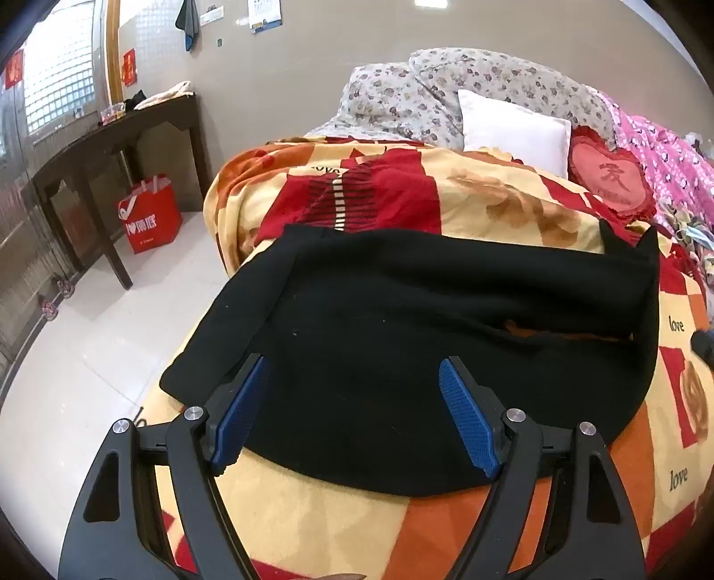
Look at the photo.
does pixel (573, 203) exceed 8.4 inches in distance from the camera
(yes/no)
yes
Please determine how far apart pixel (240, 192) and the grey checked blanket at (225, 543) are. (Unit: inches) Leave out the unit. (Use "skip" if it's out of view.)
skip
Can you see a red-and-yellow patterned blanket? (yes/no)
yes
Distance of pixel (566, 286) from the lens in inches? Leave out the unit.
7.3
